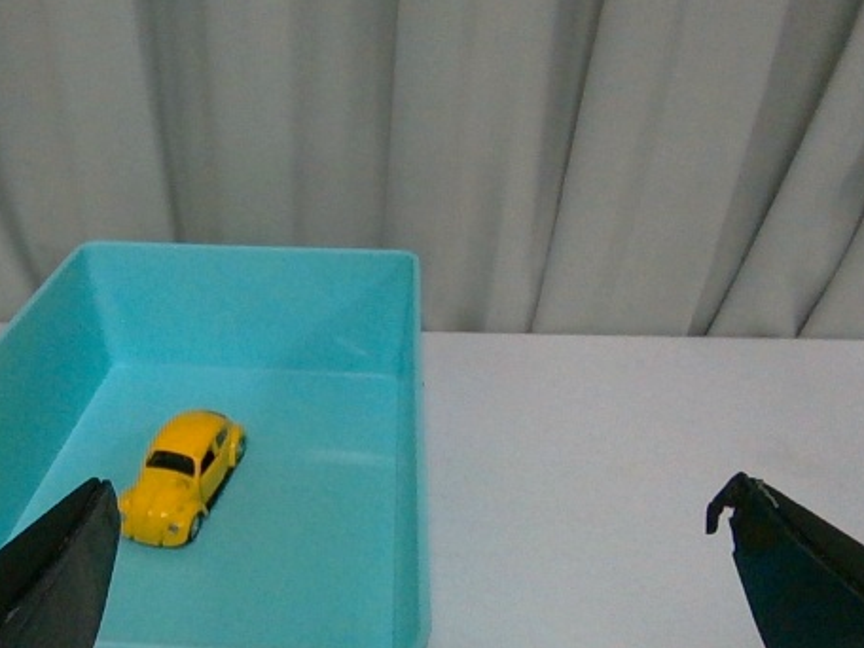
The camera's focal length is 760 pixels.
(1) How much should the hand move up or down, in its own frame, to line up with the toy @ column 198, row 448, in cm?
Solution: down by 18.8 centimetres
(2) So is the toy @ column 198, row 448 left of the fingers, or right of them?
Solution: left
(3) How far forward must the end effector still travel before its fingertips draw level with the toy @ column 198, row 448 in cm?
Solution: 23.8 centimetres
